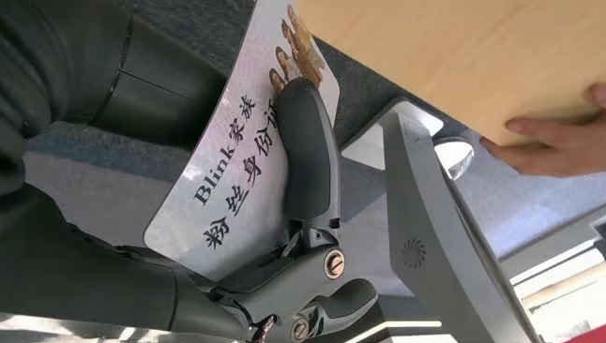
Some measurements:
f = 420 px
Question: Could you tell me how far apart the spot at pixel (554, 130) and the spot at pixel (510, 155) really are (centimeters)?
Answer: approximately 4.9 centimetres

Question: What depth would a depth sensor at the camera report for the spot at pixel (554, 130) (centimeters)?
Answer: approximately 38.2 centimetres

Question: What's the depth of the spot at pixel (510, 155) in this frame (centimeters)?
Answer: approximately 42.1 centimetres

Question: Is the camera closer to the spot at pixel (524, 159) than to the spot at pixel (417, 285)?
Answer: yes

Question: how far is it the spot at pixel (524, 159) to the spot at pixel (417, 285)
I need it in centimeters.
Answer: approximately 90.1 centimetres

